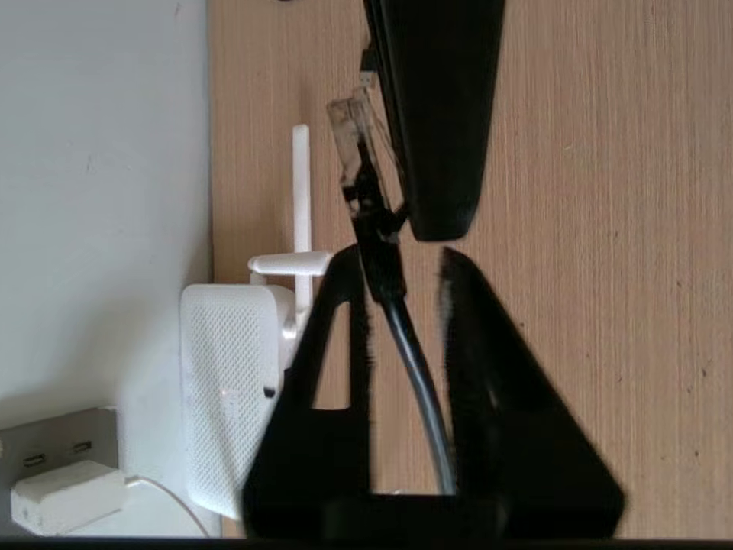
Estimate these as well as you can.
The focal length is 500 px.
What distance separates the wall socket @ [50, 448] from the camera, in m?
0.357 m

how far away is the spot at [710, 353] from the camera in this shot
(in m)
0.265 m

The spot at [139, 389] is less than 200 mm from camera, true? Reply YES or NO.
NO

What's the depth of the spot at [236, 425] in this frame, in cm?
41.6 cm

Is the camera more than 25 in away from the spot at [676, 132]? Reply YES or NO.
NO

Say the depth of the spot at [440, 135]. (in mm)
102 mm

